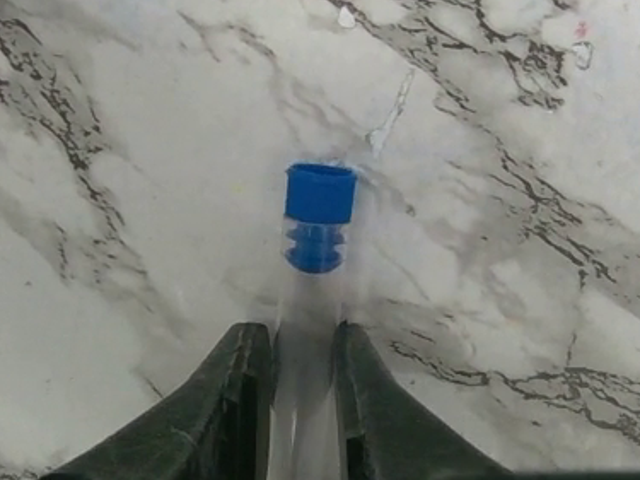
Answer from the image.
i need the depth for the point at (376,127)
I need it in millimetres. about 142 mm
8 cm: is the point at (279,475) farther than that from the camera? yes
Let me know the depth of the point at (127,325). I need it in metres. about 0.157 m
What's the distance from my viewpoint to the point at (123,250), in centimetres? about 15.3 cm
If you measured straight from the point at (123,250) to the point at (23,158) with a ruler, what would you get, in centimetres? about 2.7 cm
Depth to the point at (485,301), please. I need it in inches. about 5.8 in
